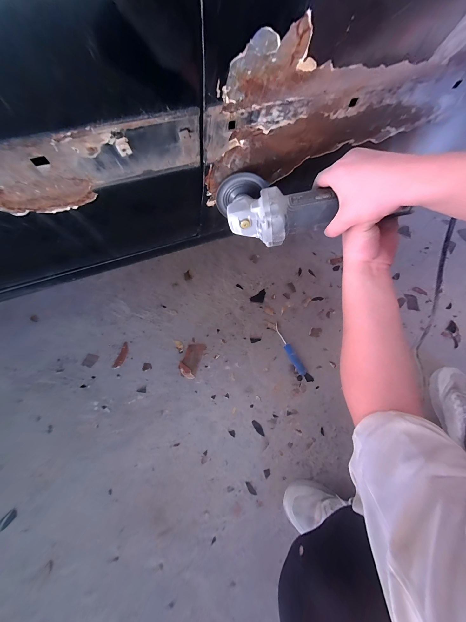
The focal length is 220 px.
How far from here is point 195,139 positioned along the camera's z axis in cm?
28.1

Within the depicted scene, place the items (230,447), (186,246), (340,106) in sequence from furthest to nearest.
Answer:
(230,447), (186,246), (340,106)

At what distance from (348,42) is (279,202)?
16.9 centimetres

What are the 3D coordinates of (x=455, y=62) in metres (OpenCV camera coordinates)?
(0.311, -0.348, 0.302)

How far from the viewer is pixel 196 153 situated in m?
0.297

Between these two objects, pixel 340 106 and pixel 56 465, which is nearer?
pixel 340 106

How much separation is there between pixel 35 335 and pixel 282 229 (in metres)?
0.852

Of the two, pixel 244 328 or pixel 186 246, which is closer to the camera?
pixel 186 246

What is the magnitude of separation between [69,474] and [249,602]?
1.774ft

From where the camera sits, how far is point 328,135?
348 mm

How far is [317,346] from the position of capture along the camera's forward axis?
2.295ft

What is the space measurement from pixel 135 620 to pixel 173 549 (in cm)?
19.9

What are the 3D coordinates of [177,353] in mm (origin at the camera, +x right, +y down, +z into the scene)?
(-180, 138, 696)

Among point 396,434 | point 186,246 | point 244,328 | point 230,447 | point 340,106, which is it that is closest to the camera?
point 396,434

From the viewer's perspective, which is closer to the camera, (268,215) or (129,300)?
(268,215)

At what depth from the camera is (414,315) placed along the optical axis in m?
0.737

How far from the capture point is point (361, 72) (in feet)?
0.897

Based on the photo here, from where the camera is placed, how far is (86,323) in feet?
2.413

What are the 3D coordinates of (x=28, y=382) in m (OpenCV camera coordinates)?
(-0.635, 0.222, 0.669)

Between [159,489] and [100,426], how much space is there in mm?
239

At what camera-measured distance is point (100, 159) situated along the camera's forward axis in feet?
0.863

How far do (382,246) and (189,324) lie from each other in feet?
1.861

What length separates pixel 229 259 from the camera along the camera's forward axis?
2.694 feet
